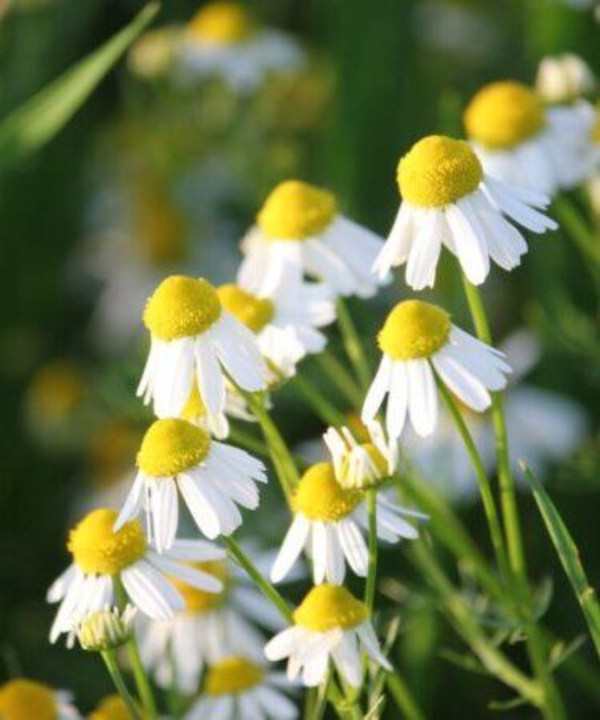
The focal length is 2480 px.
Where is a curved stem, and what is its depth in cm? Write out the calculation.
Pixel: (480, 480)
Edge pixels: (437, 378), (509, 576)
Apparent span = sqrt((509 - 437)**2 + (576 - 378)**2) = 211 px
Physical span ~ 1.8 cm
Distance from the camera = focal length * physical span / apparent span = 2480 * 1.8 / 211 = 21.2 cm
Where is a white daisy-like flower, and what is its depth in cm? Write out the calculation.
Pixel: (456, 215)
Edge pixels: (397, 215), (556, 224)
Apparent span = sqrt((556 - 397)**2 + (224 - 215)**2) = 159 px
Physical span ~ 1.4 cm
Distance from the camera = focal length * physical span / apparent span = 2480 * 1.4 / 159 = 21.8 cm
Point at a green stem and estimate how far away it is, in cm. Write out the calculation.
Pixel: (501, 445)
Edge pixels: (463, 276), (520, 580)
Apparent span = sqrt((520 - 463)**2 + (580 - 276)**2) = 309 px
Physical span ~ 2.8 cm
Distance from the camera = focal length * physical span / apparent span = 2480 * 2.8 / 309 = 22.5 cm
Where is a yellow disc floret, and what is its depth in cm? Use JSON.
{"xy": [439, 172], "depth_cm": 21.8}
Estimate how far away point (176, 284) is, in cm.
21.9
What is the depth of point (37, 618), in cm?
33.8
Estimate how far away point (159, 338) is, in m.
0.223
